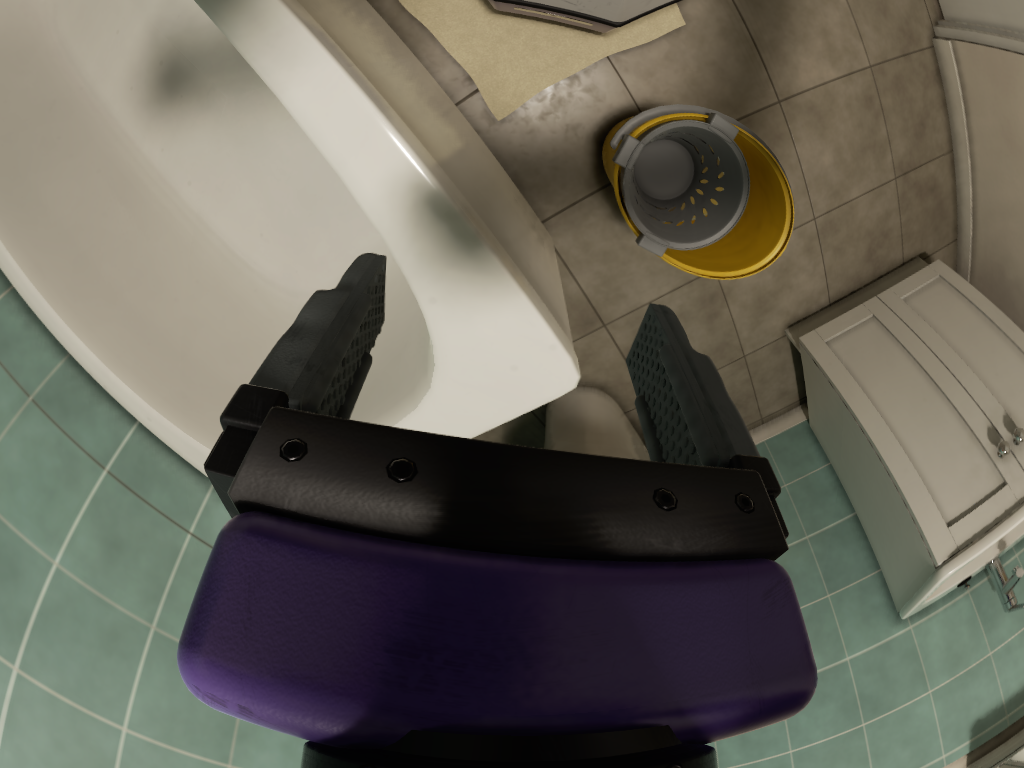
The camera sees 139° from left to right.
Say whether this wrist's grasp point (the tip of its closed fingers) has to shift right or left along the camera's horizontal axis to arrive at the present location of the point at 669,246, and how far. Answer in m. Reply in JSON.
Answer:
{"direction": "right", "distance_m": 0.262}

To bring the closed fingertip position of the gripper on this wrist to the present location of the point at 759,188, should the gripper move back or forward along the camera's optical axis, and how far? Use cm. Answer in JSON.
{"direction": "forward", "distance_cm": 52.5}

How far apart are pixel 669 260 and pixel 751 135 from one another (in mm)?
273

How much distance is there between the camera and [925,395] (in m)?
0.637

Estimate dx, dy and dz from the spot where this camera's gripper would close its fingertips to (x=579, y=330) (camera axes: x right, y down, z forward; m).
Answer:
(0.178, -0.115, 0.953)

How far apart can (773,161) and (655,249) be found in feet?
0.914

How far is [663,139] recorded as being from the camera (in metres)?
0.641

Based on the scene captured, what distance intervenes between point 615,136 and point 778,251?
384 millimetres

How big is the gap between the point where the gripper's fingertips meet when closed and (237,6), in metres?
0.410

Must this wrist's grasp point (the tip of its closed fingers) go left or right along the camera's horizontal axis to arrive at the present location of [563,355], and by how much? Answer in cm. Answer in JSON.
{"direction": "right", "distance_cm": 5.7}

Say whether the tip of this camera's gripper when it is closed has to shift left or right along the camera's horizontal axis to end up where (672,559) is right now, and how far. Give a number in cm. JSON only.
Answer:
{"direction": "right", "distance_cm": 2.4}

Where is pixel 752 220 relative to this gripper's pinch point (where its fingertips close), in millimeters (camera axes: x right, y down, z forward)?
(497, -312, 581)

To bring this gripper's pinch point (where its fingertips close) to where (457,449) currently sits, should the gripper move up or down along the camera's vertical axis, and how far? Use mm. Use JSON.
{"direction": "down", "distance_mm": 38}

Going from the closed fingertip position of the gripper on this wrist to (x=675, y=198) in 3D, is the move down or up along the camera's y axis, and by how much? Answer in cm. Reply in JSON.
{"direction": "up", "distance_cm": 32.7}

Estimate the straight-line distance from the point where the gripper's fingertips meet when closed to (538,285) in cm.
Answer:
41.2

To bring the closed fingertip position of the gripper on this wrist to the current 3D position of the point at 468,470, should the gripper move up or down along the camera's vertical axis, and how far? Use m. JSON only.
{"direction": "down", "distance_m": 0.040}

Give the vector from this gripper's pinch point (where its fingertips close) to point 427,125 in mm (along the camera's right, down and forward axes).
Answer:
(-107, -296, 302)

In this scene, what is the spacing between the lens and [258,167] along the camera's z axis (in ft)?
2.254

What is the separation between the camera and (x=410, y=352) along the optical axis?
0.627m

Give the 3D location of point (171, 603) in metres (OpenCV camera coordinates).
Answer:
(-0.589, 0.380, 0.491)
